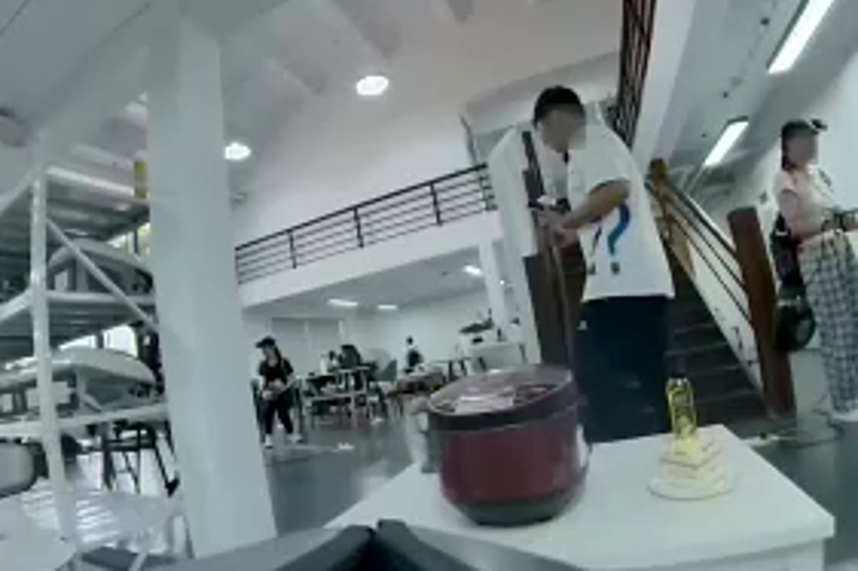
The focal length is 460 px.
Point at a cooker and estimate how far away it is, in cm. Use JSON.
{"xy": [505, 447], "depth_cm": 66.1}
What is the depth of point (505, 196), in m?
3.09
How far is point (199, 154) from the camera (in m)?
1.78
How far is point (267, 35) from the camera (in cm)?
646.1
